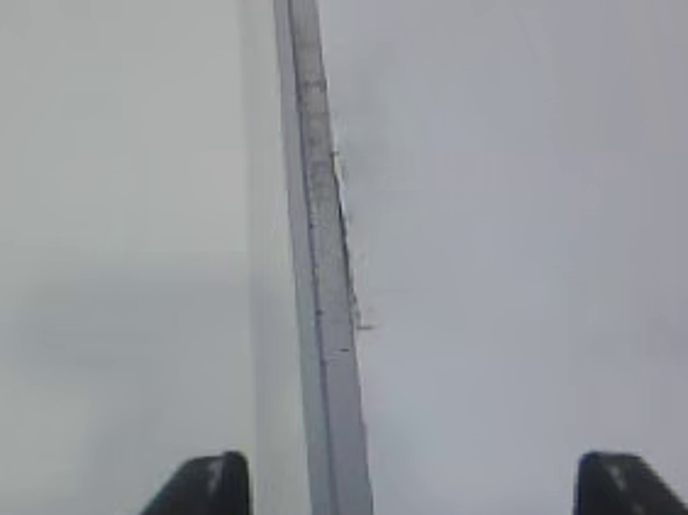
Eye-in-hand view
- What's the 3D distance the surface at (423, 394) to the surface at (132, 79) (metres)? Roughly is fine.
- around 0.20 m
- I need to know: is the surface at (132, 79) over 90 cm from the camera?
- no
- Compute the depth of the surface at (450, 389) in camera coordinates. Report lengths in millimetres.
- around 365 mm
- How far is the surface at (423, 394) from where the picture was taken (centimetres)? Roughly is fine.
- around 37 cm
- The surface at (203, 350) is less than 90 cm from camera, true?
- yes
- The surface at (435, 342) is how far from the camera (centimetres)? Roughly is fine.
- around 38 cm
